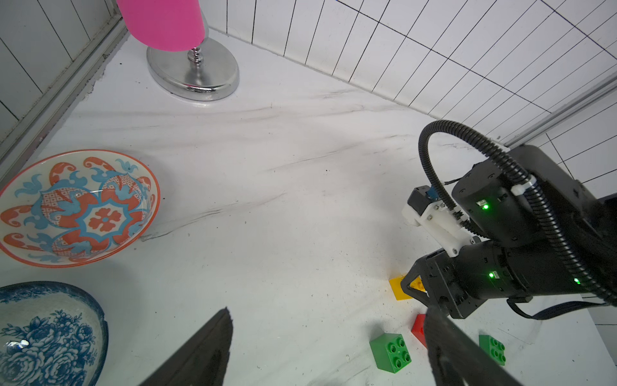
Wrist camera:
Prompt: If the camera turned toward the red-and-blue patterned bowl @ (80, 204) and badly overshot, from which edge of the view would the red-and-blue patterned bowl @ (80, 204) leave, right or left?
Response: right

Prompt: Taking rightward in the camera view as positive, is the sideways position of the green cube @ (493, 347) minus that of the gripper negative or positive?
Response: positive

